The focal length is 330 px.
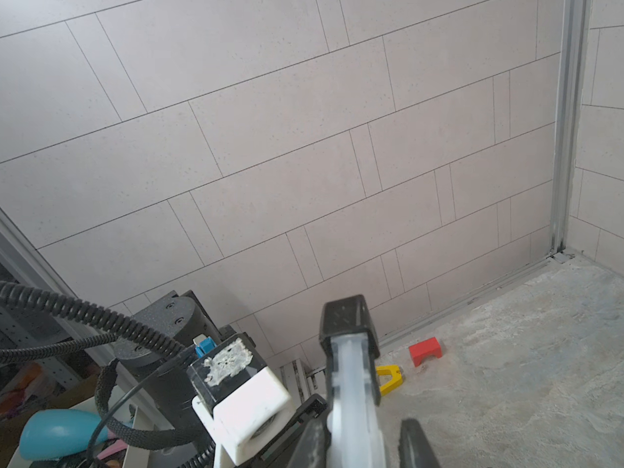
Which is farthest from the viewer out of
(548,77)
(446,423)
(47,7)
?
(548,77)

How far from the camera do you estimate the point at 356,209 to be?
66.5cm

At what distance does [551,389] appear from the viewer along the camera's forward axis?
1.684 ft

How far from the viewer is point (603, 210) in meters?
0.640

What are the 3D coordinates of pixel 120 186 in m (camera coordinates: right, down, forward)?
(-0.294, -0.068, 0.579)

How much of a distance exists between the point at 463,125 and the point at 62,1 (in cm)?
63.5

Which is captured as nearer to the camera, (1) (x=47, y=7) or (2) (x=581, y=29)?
(1) (x=47, y=7)

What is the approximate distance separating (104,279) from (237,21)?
45.3 centimetres

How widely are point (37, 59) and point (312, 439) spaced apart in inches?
23.82

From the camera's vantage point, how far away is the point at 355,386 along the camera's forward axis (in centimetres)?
9.8

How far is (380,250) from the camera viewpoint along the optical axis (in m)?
0.714

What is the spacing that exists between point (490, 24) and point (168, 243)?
0.679 meters

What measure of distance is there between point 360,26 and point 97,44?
372 mm

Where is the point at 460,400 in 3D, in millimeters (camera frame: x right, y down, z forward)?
(273, 285, 563)

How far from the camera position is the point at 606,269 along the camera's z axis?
0.659 meters

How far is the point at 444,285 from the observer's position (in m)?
0.787

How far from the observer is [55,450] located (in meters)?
0.704

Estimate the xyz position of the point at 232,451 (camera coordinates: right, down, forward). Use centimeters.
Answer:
(-3.5, 9.4, 15.8)

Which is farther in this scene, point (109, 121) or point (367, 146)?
point (367, 146)

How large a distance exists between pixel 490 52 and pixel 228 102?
47.7 centimetres

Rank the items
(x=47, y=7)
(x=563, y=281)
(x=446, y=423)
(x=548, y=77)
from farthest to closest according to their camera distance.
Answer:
1. (x=563, y=281)
2. (x=548, y=77)
3. (x=446, y=423)
4. (x=47, y=7)

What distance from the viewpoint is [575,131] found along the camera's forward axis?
64.6 centimetres

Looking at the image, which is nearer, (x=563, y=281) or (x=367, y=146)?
(x=367, y=146)
